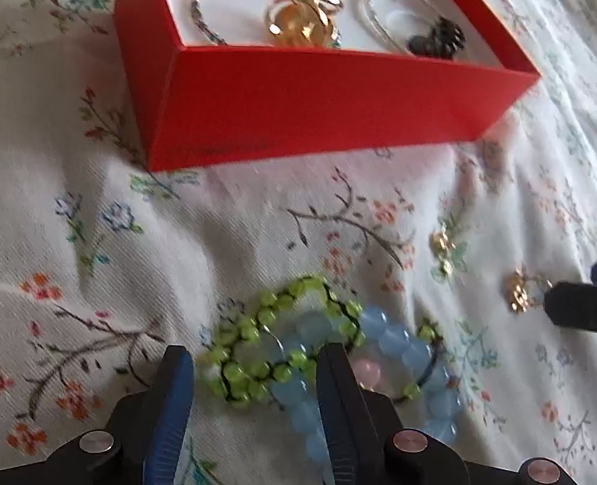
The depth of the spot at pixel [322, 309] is 5 inches.
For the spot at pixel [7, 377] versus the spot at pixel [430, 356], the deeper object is the spot at pixel [430, 356].
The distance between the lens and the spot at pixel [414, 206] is 7 inches.
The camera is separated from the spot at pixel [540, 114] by 10 inches.
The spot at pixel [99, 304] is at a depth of 5 inches.
